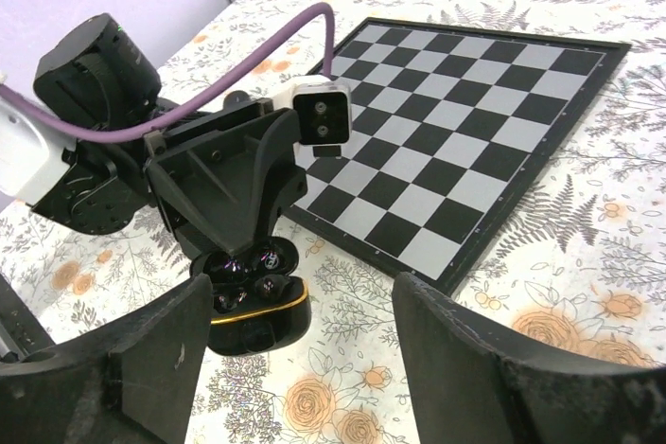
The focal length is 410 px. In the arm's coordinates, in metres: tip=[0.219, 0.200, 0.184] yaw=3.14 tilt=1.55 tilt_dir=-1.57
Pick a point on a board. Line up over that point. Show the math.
Board: at (474, 97)
Going straight down, the gripper lands at: (395, 412)
Error right in the picture: about 0.124 m
Error up in the picture: about 0.278 m
Picture right, in the arm's axes = (cos(yaw), sin(yaw)) = (cos(3.14), sin(3.14)) = (-1.000, 0.002)
Picture up, in the arm's axes = (-sin(yaw), cos(yaw)) = (-0.002, -1.000)
Move = error right * picture right + error up * picture up = 0.124 * (-1.000, 0.002) + 0.278 * (-0.002, -1.000) = (-0.125, -0.278) m
New position = tip + move = (0.219, 0.200) + (-0.125, -0.278) = (0.094, -0.078) m
Length of the move = sqrt((-0.125)^2 + (-0.278)^2) = 0.305 m
Lined up to begin with (within 0.02 m)? 0.305 >= 0.02, so no
